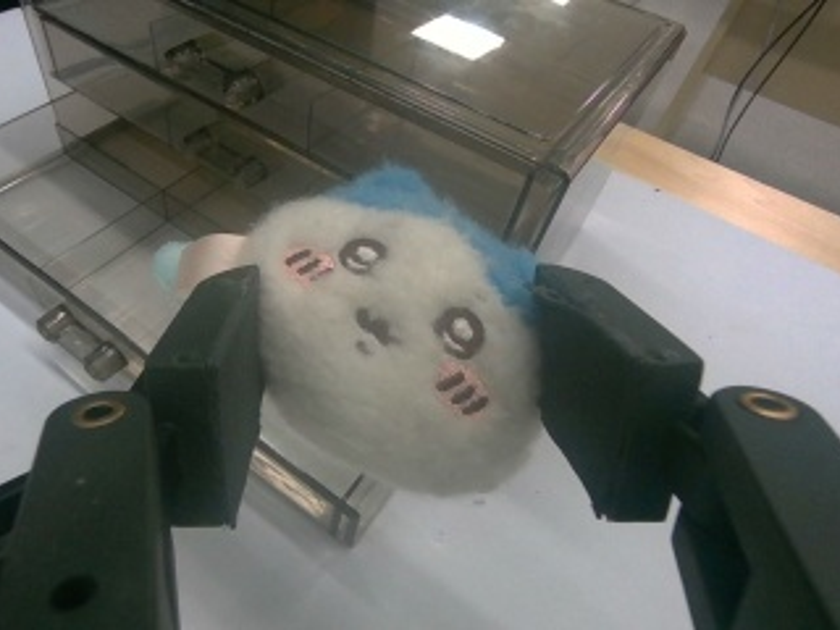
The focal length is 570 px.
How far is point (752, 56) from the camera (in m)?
1.186
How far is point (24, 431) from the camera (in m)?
0.191
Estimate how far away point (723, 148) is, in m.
1.305
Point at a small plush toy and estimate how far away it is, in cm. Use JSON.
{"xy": [400, 347], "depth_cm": 8.8}
